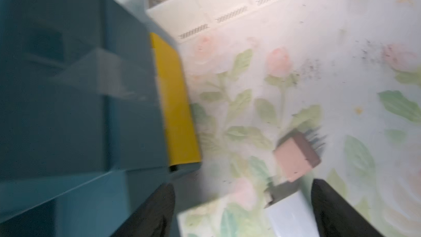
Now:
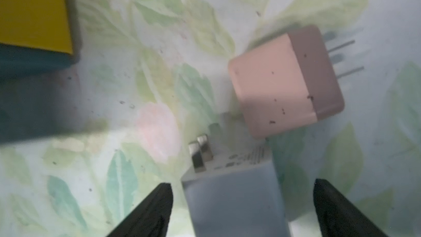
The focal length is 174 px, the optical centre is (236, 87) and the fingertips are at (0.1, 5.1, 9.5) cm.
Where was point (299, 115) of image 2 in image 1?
[305, 167]
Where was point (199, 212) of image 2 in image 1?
[276, 223]
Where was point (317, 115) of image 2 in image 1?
[311, 166]
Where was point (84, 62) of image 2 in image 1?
[204, 165]
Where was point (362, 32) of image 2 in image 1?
[322, 127]
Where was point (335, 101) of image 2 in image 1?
[316, 159]
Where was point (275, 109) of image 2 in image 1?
[295, 167]
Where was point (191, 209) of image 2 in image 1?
[272, 221]
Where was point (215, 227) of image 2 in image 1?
[284, 229]
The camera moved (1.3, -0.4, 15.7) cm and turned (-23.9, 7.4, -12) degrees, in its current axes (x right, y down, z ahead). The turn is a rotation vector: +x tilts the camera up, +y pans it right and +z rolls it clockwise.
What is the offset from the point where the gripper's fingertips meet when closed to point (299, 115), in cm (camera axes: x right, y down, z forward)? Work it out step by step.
Match in image 1: (305, 167)
Lens distortion: small
Without the rotation = (305, 167) rotated by (23.9, -7.4, 12) degrees = (266, 97)
Disparity in x = 266 − 299 = -33 px
Pixels from centre = 266 − 236 = 30 px
Depth = (focal length × move right − pixels from centre × move ahead) / disparity = (174 × 1.3 − 30 × 15.7) / (-33) = (226.2 − 471) / (-33) = -244.8 / (-33) = 7.4 cm
Right of the camera = (x − centre x) × depth / focal length = (299 − 236) × 7.4 / 174 = 2.7 cm
Down from the camera = (y − centre y) × depth / focal length = (115 − 87) × 7.4 / 174 = 1.2 cm
Offset = (right, down, depth) − fingertips = (2.7, 1.2, 7.4) − (0.1, 5.1, 9.5) = (2.6, -3.9, -2.1) cm
Between the fingers? no
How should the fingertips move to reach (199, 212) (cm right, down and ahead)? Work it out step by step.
Match in image 1: (276, 223)
Lens distortion: small, but non-square pixels can throw off triangulation
Depth by eye ≈ 8.6 cm
Right of the camera ≈ -1.9 cm
Down from the camera ≈ 5.8 cm
Offset = (right, down, depth) − fingertips = (-1.9, 5.8, 8.6) − (0.1, 5.1, 9.5) = (-2.0, 0.7, -0.9) cm
Between the fingers? yes
